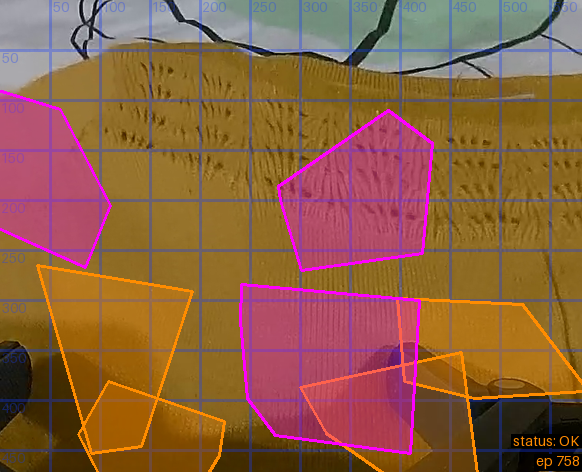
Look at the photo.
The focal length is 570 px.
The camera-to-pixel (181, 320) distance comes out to fifteen centimetres.
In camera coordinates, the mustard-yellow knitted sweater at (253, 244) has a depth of sixteen centimetres.
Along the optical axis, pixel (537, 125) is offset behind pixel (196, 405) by six centimetres.
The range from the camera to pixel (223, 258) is sixteen centimetres.
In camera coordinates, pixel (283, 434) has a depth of thirteen centimetres.
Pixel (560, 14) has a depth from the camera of twenty-four centimetres.
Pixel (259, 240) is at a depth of sixteen centimetres.
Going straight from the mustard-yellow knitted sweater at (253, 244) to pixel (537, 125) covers eleven centimetres.
